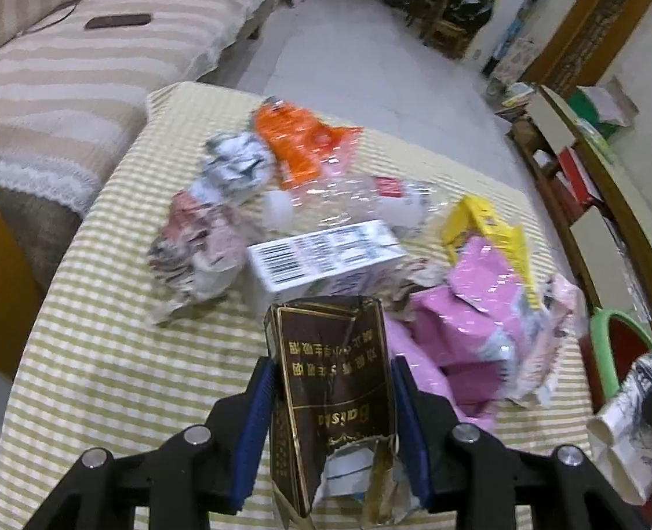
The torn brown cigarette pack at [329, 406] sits 0.111 m from the camera.
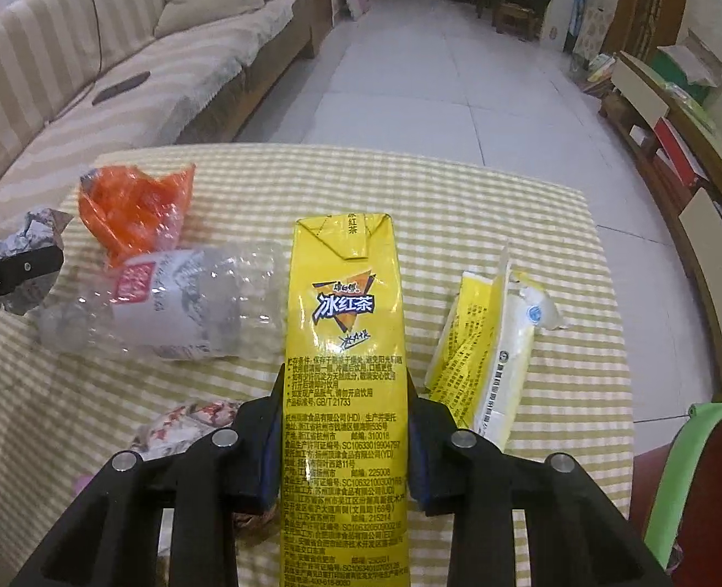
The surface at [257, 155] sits 0.274 m from the camera.
